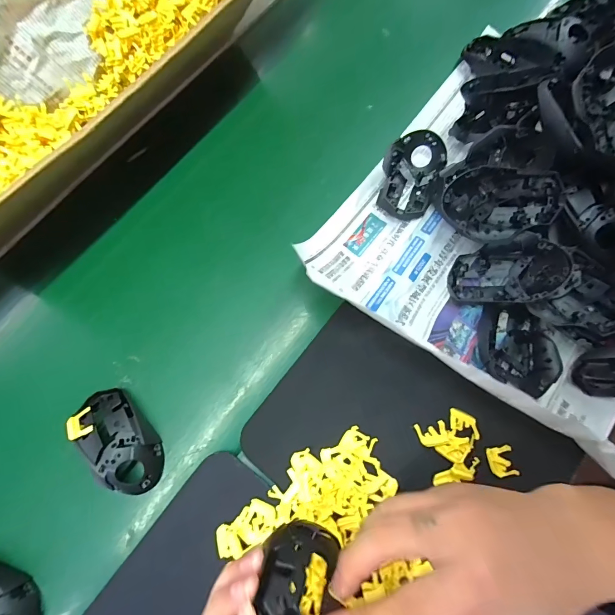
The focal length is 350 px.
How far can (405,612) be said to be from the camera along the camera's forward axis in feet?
0.569

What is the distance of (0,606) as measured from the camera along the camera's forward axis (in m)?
0.330

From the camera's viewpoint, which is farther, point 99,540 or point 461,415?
point 99,540

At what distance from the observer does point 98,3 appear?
438mm

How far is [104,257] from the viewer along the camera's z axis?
428 mm

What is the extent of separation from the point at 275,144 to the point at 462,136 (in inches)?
9.62

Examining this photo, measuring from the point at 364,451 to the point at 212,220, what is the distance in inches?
13.35

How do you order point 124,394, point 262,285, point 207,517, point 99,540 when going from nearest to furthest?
point 207,517 < point 124,394 < point 262,285 < point 99,540

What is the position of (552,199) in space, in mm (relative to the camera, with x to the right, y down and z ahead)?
(252, -111, 359)

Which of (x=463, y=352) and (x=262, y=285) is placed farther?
(x=262, y=285)

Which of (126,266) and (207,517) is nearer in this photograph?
(207,517)

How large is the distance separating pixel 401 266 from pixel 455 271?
6.1cm

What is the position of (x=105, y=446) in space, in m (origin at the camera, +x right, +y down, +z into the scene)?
(-0.207, 0.142, 0.357)

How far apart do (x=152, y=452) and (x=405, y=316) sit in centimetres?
31.3

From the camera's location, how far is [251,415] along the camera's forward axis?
388 mm

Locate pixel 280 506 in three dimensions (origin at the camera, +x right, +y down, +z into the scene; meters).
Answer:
(-0.027, 0.200, 0.351)

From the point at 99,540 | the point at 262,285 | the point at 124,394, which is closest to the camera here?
the point at 124,394

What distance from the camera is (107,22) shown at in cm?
44.2

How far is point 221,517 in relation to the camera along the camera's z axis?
35.3 cm

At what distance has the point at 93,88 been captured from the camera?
46.7 cm

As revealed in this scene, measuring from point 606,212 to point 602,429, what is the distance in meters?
0.231

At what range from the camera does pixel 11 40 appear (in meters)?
0.403

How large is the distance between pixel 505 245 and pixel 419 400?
0.196 metres
